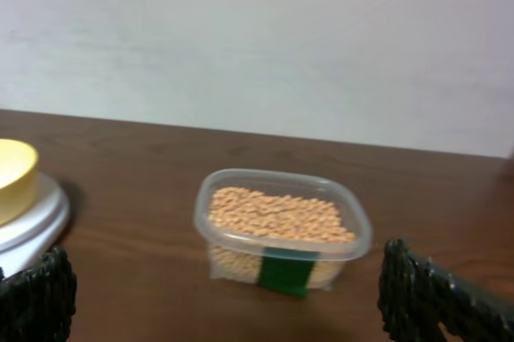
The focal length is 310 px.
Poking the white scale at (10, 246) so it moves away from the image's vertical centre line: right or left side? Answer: right
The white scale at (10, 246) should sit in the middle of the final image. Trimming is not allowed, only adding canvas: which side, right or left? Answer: left
